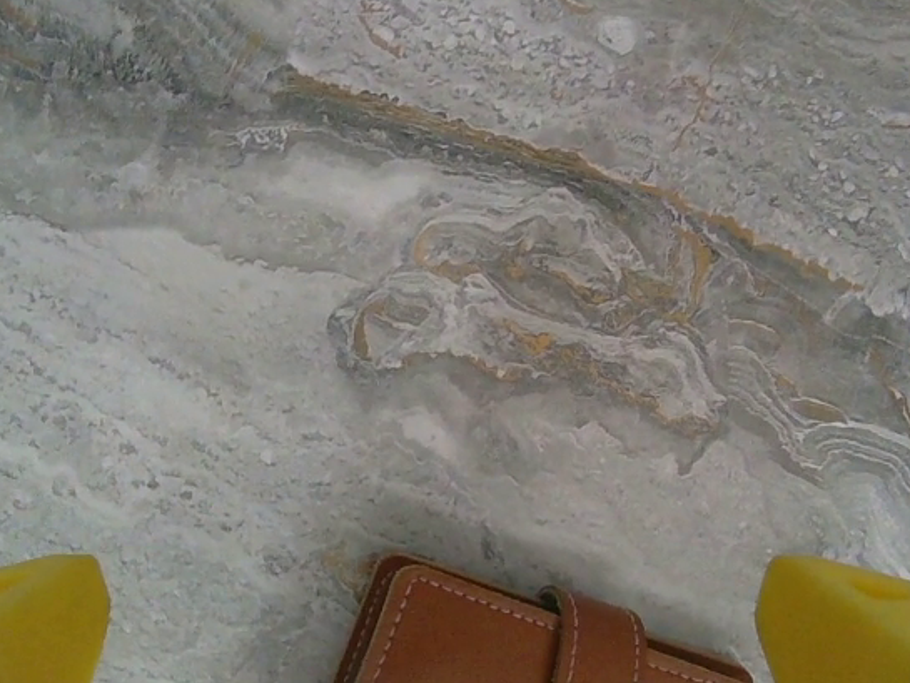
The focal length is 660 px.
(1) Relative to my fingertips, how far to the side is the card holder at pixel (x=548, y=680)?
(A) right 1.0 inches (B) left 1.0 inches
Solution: (A)
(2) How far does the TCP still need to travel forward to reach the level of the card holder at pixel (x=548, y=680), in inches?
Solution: 1.2 inches
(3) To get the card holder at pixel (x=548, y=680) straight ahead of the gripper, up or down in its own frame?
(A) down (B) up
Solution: (A)
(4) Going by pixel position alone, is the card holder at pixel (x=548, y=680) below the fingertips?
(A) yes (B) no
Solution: (A)
